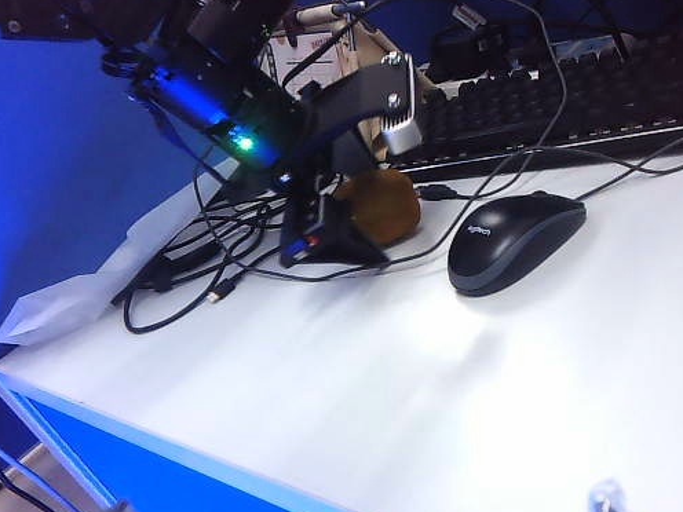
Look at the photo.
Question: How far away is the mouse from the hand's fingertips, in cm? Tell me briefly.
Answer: 31.2 centimeters.

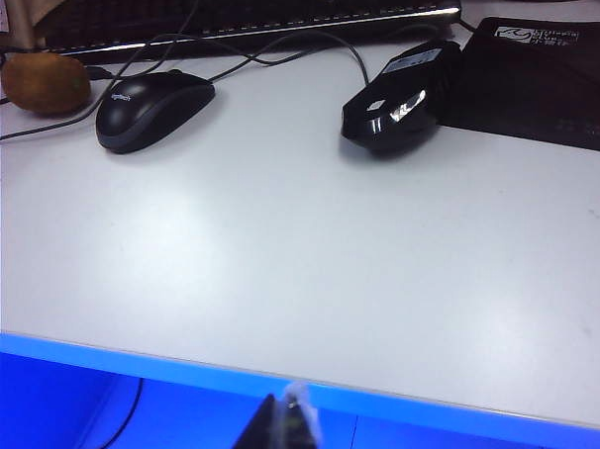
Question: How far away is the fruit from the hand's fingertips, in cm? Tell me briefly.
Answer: 39.6 centimeters.

